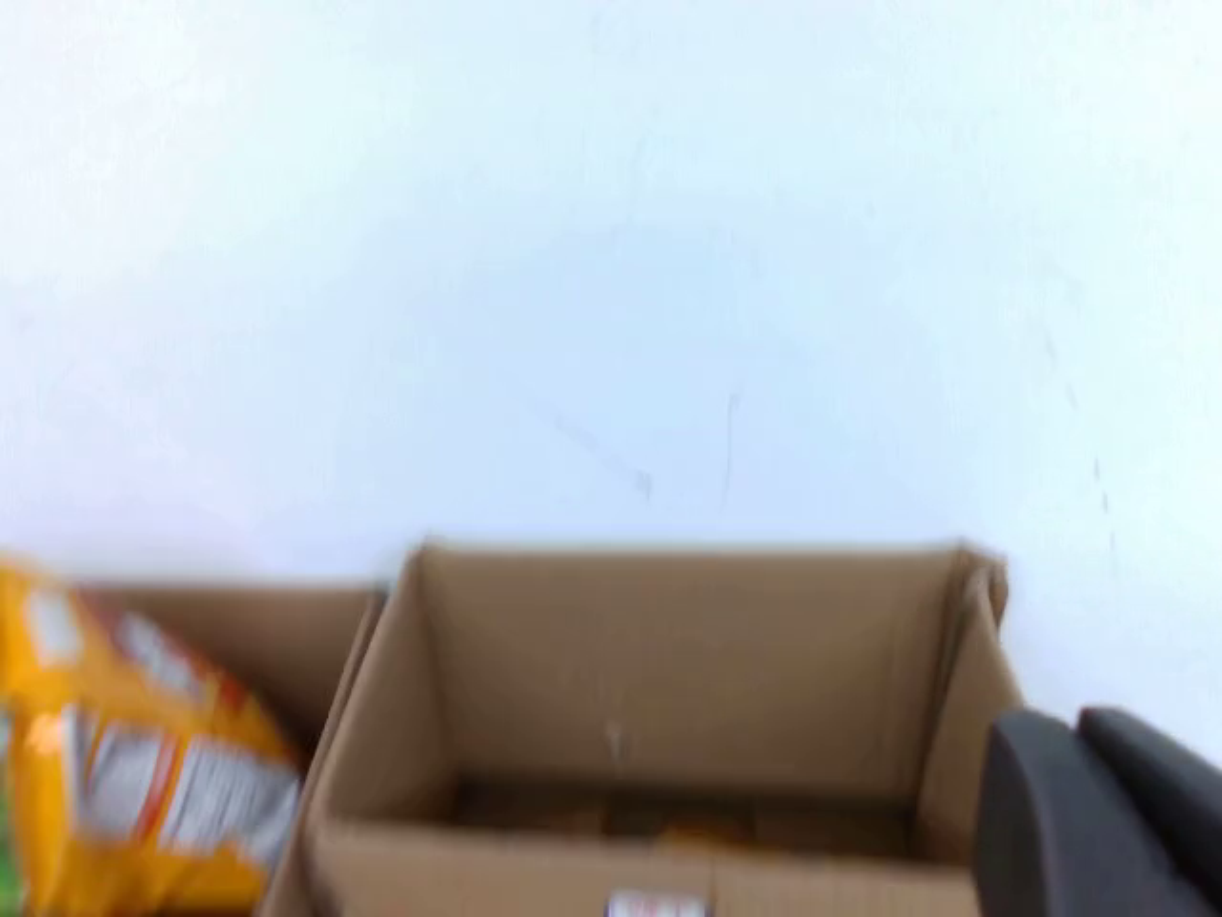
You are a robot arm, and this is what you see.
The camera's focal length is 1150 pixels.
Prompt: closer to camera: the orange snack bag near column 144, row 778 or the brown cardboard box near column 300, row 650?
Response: orange snack bag

